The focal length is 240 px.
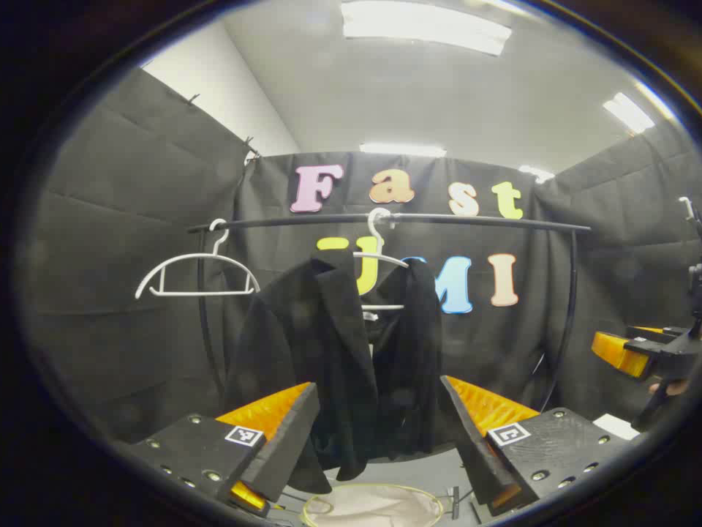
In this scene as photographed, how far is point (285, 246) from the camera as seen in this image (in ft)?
4.190

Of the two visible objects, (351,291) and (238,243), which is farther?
(238,243)

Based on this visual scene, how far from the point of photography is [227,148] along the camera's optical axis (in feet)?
4.247

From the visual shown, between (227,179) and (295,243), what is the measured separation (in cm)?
74.0

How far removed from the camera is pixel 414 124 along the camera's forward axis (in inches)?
109.06

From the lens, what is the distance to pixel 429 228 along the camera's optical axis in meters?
1.112

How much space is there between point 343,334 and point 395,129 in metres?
3.677

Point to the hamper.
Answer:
[373, 509]

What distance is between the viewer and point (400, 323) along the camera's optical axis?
41.7 cm

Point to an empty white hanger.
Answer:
(197, 274)

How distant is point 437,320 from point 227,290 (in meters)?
1.161

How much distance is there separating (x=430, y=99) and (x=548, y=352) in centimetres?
323.5

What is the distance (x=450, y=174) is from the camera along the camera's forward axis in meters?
1.126

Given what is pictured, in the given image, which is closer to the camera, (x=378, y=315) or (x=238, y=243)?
(x=378, y=315)

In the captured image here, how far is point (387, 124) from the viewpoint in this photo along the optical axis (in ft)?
9.512

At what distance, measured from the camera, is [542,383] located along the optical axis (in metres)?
0.639

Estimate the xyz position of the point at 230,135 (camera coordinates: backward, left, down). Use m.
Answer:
(-1.308, 0.920, -1.065)

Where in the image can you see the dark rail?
(464,219)

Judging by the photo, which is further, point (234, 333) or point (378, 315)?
point (234, 333)

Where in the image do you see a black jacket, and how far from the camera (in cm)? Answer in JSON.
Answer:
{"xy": [340, 344], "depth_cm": 32.7}

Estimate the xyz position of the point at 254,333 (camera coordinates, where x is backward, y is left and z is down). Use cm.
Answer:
(-29.3, 13.7, 10.9)
